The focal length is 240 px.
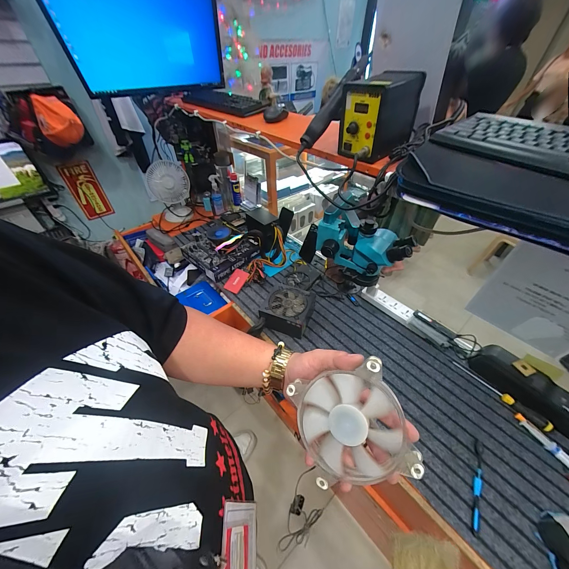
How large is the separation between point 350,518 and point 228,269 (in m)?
1.210

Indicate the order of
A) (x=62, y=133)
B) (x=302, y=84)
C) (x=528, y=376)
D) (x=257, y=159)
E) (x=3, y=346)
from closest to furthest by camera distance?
(x=3, y=346), (x=528, y=376), (x=62, y=133), (x=257, y=159), (x=302, y=84)

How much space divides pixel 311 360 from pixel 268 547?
4.014ft

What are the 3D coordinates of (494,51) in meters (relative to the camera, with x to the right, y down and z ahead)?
(1.139, -1.264, 1.320)

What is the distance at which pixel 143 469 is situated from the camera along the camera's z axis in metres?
0.211

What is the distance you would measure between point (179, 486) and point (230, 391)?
1334 millimetres

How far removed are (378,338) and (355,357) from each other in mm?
601

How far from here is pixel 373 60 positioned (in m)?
0.592

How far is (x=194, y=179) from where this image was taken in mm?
1377

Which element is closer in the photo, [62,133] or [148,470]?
[148,470]

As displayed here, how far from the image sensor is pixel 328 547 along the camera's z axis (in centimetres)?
101.6

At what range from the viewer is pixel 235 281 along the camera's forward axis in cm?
99.2

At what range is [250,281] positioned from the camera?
3.311ft

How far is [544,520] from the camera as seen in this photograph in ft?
1.655

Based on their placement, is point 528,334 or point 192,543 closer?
point 192,543

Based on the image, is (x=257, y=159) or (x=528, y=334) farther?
(x=257, y=159)

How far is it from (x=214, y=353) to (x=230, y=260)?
0.717m

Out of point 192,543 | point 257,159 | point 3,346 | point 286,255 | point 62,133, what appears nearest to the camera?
point 3,346

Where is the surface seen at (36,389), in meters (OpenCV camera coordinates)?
(-0.170, 0.072, 0.166)

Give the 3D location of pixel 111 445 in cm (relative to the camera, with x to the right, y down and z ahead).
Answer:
(-13.6, 12.7, 19.1)

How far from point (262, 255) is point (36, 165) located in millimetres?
1354

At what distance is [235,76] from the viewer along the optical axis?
1.149 metres

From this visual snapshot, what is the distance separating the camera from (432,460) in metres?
0.582
